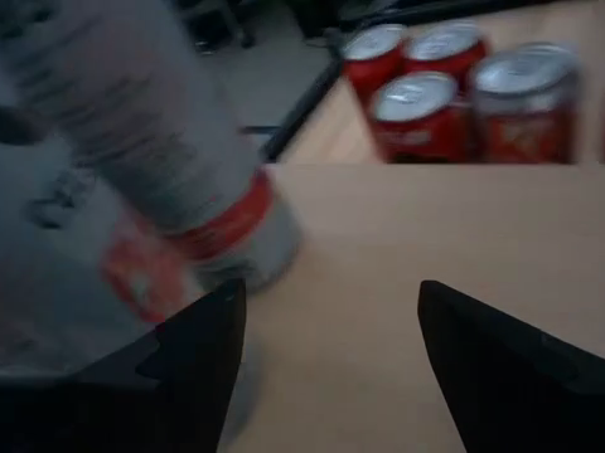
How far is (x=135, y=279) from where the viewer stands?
0.400 ft

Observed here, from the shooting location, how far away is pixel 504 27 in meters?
0.512

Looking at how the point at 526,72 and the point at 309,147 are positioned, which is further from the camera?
the point at 309,147

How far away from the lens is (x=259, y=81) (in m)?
2.920

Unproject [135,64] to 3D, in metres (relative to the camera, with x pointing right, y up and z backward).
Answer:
(-0.047, 0.046, -0.115)

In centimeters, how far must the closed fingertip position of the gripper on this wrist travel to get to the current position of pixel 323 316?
5.4

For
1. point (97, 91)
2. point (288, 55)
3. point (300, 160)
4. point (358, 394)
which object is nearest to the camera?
point (97, 91)

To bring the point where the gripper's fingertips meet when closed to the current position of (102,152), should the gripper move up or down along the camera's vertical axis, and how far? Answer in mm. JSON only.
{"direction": "up", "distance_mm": 43}

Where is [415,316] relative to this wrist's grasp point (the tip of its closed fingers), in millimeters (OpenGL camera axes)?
(31, -12, -35)

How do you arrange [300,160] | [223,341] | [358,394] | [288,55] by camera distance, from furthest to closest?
[288,55], [300,160], [358,394], [223,341]

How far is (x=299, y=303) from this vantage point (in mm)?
170

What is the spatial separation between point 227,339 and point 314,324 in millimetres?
79

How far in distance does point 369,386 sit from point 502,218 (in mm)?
81

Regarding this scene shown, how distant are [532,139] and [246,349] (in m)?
0.210

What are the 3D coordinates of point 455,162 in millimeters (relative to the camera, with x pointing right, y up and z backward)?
(104, 43, -277)

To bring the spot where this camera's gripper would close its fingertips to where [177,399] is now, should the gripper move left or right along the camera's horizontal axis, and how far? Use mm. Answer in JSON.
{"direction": "left", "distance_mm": 28}

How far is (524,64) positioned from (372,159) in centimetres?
21.0

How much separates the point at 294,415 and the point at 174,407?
90 mm

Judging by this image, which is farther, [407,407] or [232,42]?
[232,42]

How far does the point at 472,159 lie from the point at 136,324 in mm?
246

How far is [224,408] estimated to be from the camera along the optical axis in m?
0.087

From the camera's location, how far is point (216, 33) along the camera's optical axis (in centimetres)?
360.2

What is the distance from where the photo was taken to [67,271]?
0.106m

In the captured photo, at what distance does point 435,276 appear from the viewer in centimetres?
15.2

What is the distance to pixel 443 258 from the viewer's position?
0.156 m

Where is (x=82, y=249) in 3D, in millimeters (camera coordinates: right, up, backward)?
(-59, -6, -108)

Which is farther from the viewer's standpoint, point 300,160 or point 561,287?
point 300,160
